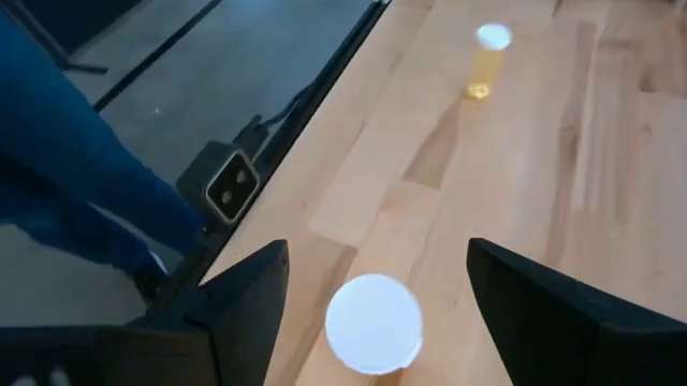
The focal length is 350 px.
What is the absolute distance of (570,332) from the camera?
64 millimetres

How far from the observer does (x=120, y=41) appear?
6.044ft

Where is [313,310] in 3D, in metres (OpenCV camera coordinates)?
(-0.024, 0.077, 0.228)

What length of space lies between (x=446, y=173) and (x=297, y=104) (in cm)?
15.1

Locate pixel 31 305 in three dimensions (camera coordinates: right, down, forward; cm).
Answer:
(-99.5, 35.1, 107.1)

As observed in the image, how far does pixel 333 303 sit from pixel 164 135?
4.996ft

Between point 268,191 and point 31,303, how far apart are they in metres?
1.272

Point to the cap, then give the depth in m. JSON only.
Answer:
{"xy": [375, 324], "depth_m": 0.158}

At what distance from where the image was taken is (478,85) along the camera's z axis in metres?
0.313

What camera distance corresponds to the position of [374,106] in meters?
0.324

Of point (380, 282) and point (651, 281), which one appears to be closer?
point (380, 282)

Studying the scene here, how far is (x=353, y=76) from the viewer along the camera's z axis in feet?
1.142

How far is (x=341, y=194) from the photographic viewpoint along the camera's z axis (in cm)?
27.4

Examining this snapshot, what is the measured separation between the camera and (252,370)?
7.7 cm

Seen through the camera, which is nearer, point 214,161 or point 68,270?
point 214,161

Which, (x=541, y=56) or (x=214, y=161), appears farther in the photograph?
(x=541, y=56)

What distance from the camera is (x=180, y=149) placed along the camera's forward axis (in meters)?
1.395

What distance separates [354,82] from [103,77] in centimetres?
185.4
